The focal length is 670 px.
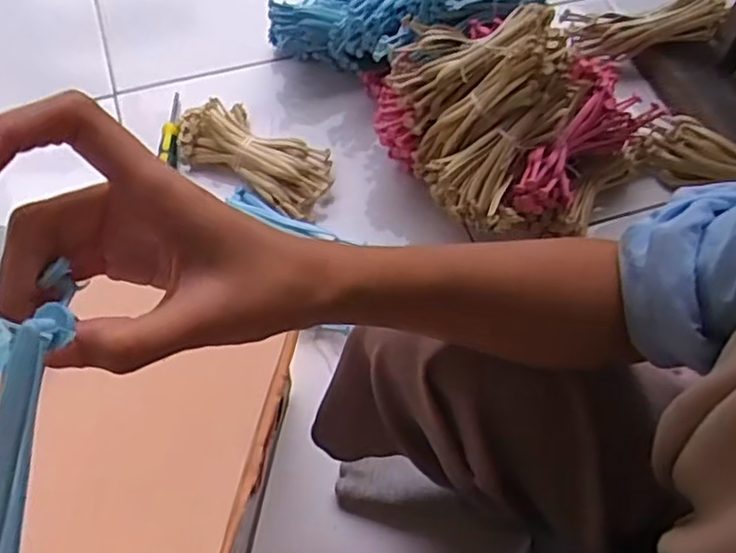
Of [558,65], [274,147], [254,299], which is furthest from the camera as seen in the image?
[274,147]

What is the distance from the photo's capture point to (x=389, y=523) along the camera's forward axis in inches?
27.16

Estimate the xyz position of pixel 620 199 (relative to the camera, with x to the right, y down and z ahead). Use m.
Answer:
(0.323, -0.099, 0.872)

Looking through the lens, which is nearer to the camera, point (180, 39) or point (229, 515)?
point (229, 515)

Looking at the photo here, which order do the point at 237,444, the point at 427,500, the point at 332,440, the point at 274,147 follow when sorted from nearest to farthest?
the point at 237,444 → the point at 332,440 → the point at 427,500 → the point at 274,147

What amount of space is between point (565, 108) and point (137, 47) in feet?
3.480

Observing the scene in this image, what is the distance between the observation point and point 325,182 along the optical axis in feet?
2.798

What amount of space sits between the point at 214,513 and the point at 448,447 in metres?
0.173

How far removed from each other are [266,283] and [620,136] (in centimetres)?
70.9

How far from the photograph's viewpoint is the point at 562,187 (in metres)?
0.800

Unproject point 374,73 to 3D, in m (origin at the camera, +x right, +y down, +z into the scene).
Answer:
(0.009, -0.275, 0.909)

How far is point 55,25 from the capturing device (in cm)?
184.4

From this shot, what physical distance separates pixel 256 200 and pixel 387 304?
59.3cm

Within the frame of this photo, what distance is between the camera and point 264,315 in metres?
0.241

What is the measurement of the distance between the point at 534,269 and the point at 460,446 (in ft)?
0.434

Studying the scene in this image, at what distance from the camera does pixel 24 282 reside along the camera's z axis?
21.5 cm

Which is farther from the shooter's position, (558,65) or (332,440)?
(558,65)

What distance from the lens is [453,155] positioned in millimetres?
771

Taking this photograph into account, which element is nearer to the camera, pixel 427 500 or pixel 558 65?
pixel 427 500

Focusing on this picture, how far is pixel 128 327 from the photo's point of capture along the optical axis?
21.0cm

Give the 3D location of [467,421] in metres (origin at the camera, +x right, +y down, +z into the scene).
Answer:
(0.058, 0.085, 0.397)

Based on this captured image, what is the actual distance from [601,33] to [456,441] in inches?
29.86

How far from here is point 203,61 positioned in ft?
5.004
